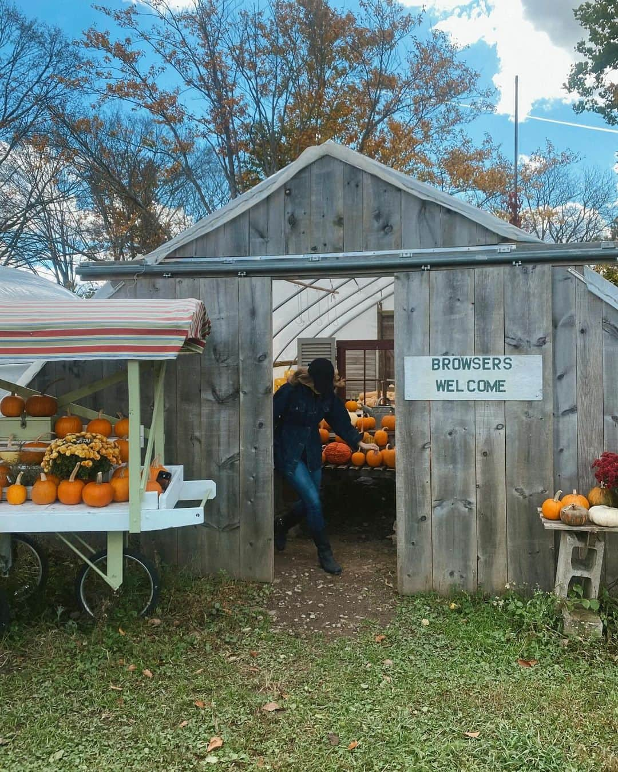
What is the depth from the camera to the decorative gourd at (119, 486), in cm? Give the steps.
Opposite edges: (119, 466), (120, 502)
Actual size across the line of sight ≈ 23.6 cm
Apparent size = √((120 − 119)² + (502 − 466)²) = 36 px
Focal length ≈ 650 px
Depth = focal length × actual size ÷ apparent size = 650 × 23.6 ÷ 36 = 426.1 cm
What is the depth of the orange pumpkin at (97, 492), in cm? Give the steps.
Opposite edges: (85, 505), (110, 483)
Actual size across the line of sight ≈ 20.9 cm
Apparent size = √((110 − 85)² + (505 − 483)²) = 33 px
Depth = focal length × actual size ÷ apparent size = 650 × 20.9 ÷ 33 = 411.7 cm
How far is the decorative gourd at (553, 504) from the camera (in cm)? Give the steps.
Opposite edges: (558, 490), (558, 520)
Actual size across the line of sight ≈ 21.5 cm
Apparent size = 520 − 490 = 30 px
Depth = focal length × actual size ÷ apparent size = 650 × 21.5 ÷ 30 = 465.8 cm
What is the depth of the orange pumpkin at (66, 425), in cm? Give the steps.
Opposite edges: (54, 426), (82, 426)
Actual size across the line of sight ≈ 20.8 cm
Apparent size = 82 − 54 = 28 px
Depth = focal length × actual size ÷ apparent size = 650 × 20.8 ÷ 28 = 482.9 cm
